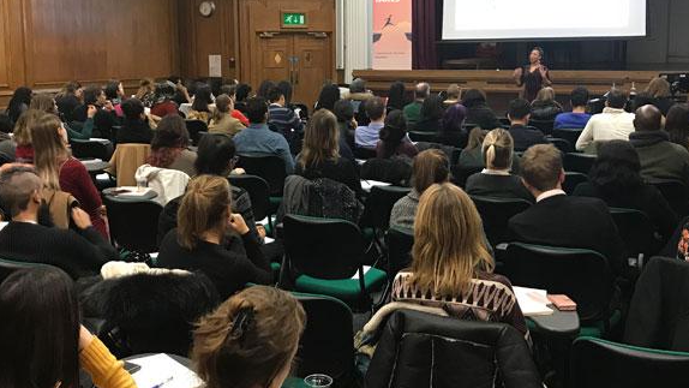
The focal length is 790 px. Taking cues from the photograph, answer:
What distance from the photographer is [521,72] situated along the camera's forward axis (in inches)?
476

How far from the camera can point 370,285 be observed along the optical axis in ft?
14.4

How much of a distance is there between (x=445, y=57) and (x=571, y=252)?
11.9 meters

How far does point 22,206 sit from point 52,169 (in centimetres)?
103

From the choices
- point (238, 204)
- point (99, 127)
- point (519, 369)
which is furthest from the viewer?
point (99, 127)

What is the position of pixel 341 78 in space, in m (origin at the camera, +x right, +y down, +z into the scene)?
(-0.05, -2.13, 14.56)

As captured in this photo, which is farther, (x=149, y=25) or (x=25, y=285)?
(x=149, y=25)

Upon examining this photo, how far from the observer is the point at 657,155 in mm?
5329

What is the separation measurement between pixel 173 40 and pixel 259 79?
5.79 ft

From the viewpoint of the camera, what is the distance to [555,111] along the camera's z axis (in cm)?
868

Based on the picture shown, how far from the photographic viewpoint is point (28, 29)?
11.7 meters

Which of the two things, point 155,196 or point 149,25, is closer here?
point 155,196

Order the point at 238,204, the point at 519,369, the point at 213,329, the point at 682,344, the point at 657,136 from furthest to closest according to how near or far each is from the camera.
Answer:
the point at 657,136 → the point at 238,204 → the point at 682,344 → the point at 519,369 → the point at 213,329

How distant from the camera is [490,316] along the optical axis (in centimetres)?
254

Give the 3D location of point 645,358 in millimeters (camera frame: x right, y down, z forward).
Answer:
(884, 483, 2325)

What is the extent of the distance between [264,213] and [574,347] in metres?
3.38

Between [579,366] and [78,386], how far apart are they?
1.49 meters

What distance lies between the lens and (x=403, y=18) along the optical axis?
539 inches

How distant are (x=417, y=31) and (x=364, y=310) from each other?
10.6m

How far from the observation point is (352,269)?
4266mm

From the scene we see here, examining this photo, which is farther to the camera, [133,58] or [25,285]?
[133,58]

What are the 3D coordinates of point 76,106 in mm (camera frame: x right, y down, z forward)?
(-3050, -998, 9039)

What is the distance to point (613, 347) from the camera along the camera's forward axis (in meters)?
2.38
